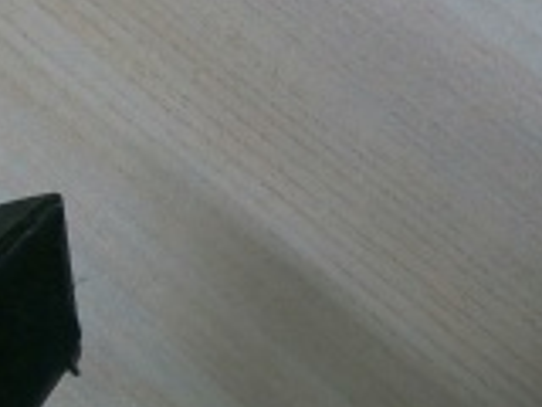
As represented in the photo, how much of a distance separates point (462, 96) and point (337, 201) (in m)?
0.029

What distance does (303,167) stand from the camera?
0.416 ft

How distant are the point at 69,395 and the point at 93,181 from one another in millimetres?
35

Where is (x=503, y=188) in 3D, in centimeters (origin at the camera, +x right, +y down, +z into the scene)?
(4.0, -0.3, 12.3)

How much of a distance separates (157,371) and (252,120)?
0.045 metres

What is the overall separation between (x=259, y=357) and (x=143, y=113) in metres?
0.046

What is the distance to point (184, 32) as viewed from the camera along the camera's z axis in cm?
13.2

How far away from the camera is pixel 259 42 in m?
0.130

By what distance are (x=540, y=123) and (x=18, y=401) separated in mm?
91

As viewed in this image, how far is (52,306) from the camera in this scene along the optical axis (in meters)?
0.087

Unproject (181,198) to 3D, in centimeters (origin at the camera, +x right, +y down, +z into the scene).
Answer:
(-1.5, -0.1, 12.9)

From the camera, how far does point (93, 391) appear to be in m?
0.127

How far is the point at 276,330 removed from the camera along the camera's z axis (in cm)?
12.4

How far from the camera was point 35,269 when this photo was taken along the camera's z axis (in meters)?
0.083

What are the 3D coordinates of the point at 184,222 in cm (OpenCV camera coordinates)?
(-1.4, 0.3, 12.8)

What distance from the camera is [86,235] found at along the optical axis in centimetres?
13.0

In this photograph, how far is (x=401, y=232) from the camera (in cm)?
12.4

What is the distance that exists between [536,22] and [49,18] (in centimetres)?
8.7
